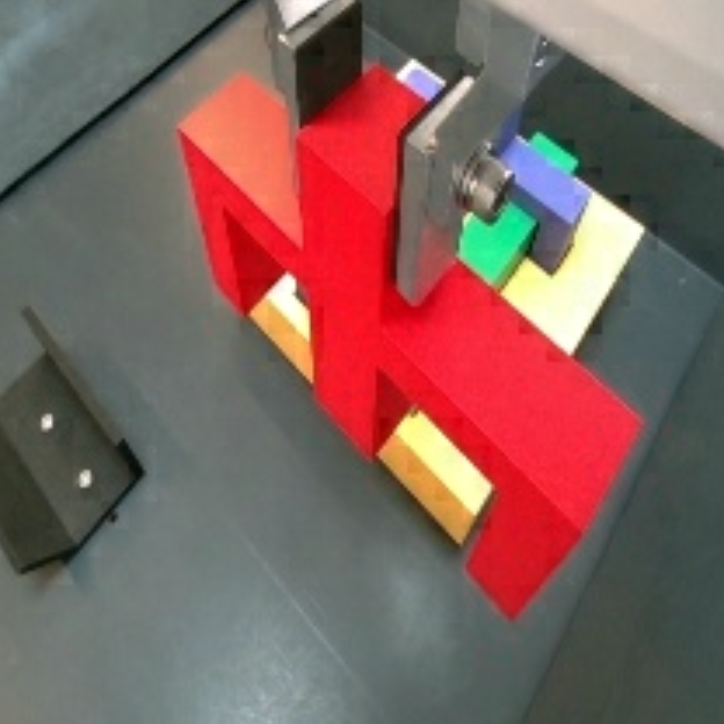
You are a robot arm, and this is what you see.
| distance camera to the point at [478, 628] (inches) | 14.3 |
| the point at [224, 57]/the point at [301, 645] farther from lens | point at [224, 57] |
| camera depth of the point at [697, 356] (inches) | 17.3 |
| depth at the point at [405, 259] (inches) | 5.3 |
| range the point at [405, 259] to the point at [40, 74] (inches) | 20.4 |
